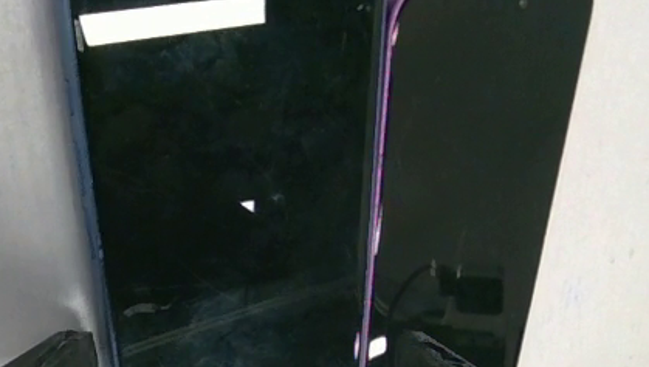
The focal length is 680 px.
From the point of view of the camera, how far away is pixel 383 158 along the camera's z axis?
17.5 centimetres

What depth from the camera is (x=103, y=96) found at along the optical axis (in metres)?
0.128

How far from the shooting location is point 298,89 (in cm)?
15.4

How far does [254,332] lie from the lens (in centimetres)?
16.7

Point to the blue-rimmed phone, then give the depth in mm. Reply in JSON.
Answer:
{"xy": [228, 181], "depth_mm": 150}

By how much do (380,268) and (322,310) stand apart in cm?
2.0

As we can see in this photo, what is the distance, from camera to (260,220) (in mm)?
158

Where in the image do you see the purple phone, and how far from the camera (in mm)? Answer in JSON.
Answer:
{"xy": [474, 181], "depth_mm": 197}

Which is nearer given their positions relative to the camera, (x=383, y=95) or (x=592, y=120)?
(x=383, y=95)

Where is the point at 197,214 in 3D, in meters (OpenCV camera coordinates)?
(-0.028, 0.007, 0.148)

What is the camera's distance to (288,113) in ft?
0.505

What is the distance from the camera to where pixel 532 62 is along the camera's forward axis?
19.5 centimetres

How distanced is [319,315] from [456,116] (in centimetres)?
6.3

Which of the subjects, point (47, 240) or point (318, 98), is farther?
point (318, 98)

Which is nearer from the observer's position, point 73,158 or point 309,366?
point 73,158

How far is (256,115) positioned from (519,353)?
0.481 ft

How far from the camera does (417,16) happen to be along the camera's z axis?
167 mm

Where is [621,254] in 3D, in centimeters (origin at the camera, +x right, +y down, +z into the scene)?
(11.6, 2.9, 27.5)

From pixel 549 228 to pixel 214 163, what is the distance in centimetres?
13.8
